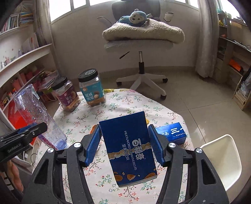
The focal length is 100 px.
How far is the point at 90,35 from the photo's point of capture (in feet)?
3.100

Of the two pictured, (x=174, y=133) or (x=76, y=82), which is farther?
(x=76, y=82)

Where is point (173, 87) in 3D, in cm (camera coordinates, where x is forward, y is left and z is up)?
(94.5, -51.1, 15.9)

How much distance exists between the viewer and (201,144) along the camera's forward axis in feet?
1.474

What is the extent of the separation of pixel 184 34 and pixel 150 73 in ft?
2.639

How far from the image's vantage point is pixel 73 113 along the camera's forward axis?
1.415 ft

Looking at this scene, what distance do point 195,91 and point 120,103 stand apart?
0.894 metres

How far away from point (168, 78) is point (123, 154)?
1212mm

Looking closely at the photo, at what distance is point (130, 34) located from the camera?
1.603ft

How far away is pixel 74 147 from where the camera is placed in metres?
0.068

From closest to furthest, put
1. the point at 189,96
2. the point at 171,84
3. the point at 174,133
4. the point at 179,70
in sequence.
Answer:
the point at 174,133 → the point at 189,96 → the point at 171,84 → the point at 179,70

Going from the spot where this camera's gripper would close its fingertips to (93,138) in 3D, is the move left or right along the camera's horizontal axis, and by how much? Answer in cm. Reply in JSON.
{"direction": "left", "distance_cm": 3.3}

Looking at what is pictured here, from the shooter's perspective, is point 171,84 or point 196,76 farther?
point 196,76

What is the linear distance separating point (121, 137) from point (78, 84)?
141.4 centimetres

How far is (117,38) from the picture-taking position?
546 mm

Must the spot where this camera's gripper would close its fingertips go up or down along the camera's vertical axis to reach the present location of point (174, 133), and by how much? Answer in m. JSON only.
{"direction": "down", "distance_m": 0.054}

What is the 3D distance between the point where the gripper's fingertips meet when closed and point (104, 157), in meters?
0.200

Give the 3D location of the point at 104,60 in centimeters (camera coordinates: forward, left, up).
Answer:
(117.6, 28.3, 56.2)

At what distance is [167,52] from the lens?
1.097m

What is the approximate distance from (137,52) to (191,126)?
3.417ft

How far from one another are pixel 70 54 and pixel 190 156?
4.827ft

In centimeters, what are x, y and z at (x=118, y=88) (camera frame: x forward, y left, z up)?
(105.8, 7.9, 15.6)

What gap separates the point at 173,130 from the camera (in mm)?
257

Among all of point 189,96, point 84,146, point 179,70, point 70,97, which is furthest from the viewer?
point 179,70

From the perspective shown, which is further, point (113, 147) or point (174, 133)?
point (174, 133)

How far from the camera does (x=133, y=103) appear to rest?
43.7cm

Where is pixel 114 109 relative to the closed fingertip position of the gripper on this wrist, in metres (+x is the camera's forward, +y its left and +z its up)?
(0.285, 0.048, 0.009)
